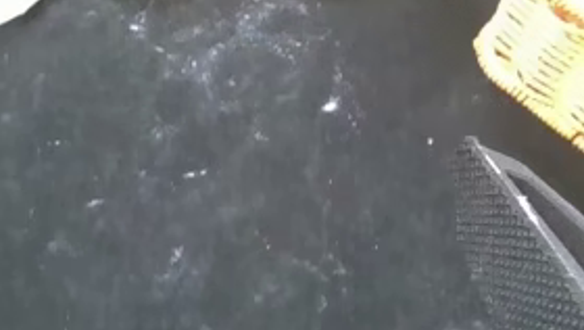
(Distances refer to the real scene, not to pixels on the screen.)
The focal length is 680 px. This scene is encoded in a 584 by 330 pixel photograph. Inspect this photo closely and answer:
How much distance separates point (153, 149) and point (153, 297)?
0.252ft

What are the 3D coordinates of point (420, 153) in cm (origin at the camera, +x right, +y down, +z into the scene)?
(5.7, -0.5, 33.4)

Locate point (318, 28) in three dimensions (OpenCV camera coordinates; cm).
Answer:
(1.2, -7.2, 37.0)

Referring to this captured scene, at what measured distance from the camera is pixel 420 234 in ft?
1.027

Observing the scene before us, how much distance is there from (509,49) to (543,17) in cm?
3.0

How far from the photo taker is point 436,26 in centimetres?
37.1

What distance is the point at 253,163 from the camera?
0.329 metres

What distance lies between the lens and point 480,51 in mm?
360

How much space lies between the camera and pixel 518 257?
0.113 m

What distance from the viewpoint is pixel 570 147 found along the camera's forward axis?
33.7 centimetres

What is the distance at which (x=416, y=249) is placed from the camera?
0.310 metres

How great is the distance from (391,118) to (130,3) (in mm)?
159

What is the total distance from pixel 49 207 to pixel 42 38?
10.9 cm

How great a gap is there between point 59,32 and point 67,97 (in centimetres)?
4.6

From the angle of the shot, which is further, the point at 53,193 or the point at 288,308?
the point at 53,193

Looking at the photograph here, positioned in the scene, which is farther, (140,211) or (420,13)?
(420,13)

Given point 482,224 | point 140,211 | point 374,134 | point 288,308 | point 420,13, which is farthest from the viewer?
point 420,13

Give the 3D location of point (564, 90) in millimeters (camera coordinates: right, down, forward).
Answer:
(115, -32, 326)

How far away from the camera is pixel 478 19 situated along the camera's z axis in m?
0.372

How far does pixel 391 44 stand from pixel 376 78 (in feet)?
0.074

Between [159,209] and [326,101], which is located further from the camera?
[326,101]

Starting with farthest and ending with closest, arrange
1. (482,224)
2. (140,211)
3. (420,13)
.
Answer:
(420,13) → (140,211) → (482,224)

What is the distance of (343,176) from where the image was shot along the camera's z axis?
32.7 centimetres
